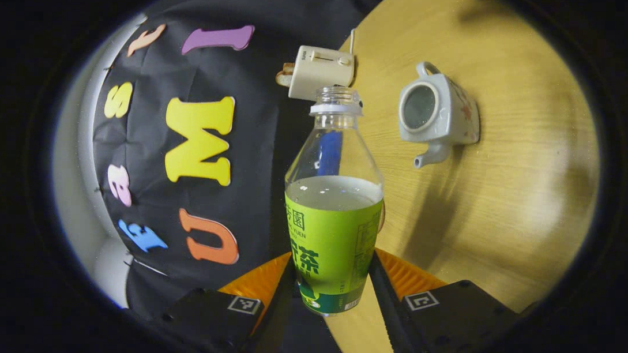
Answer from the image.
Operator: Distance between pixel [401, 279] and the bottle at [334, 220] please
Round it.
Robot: 0.06 metres
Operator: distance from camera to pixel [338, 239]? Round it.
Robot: 0.09 metres
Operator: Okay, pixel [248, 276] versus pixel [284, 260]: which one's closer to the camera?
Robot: pixel [248, 276]
